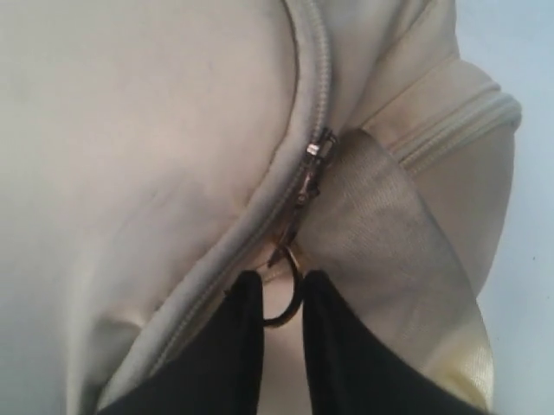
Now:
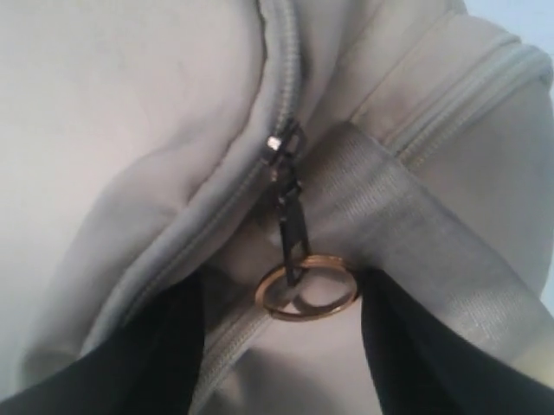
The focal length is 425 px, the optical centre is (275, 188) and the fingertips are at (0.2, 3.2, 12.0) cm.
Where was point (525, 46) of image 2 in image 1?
[503, 94]
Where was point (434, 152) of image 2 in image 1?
[427, 166]
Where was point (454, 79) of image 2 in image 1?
[448, 111]
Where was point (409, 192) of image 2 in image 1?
[406, 193]
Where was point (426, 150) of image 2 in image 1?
[420, 164]
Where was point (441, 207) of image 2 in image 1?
[427, 211]
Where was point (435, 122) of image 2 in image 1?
[431, 142]
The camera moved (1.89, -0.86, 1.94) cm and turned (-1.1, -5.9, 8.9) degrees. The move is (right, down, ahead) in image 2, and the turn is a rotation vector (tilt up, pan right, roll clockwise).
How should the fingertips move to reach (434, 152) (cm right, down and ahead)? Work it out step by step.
Same point in image 1: (427, 166)
Lens distortion: small
Without the rotation = (427, 166) rotated by (1.1, 5.9, -8.9) degrees = (472, 129)
Parallax in x = 472 − 434 = 38 px
Pixels from centre = 472 − 275 = 197 px
Depth = (focal length × move right − pixels from centre × move ahead) / parallax = (425 × 1.89 − 197 × 1.94) / 38 = (803.25 − 382.18) / 38 = 421.07 / 38 = 11.1 cm
Right of the camera = (x − centre x) × depth / focal length = (434 − 275) × 11.1 / 425 = 4.2 cm
Down from the camera = (y − centre y) × depth / focal length = (152 − 188) × 11.1 / 425 = -0.9 cm
From the fingertips = (right, down, depth) − fingertips = (4.2, -0.9, 11.1) − (0.2, 3.2, 12.0) = (4.0, -4.1, -0.9) cm
Between the fingers? no
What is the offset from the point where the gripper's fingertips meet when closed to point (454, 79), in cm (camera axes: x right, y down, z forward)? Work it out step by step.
Same point in image 1: (448, 111)
Lens distortion: small
Without the rotation = (448, 111) rotated by (1.1, 5.9, -8.9) degrees = (486, 68)
Parallax in x = 486 − 454 = 32 px
Pixels from centre = 486 − 275 = 211 px
Depth = (focal length × move right − pixels from centre × move ahead) / parallax = (425 × 1.89 − 211 × 1.94) / 32 = (803.25 − 409.34) / 32 = 393.91 / 32 = 12.3 cm
Right of the camera = (x − centre x) × depth / focal length = (454 − 275) × 12.3 / 425 = 5.2 cm
Down from the camera = (y − centre y) × depth / focal length = (79 − 188) × 12.3 / 425 = -3.2 cm
From the fingertips = (right, down, depth) − fingertips = (5.2, -3.2, 12.3) − (0.2, 3.2, 12.0) = (5.0, -6.4, 0.3) cm
Between the fingers? no
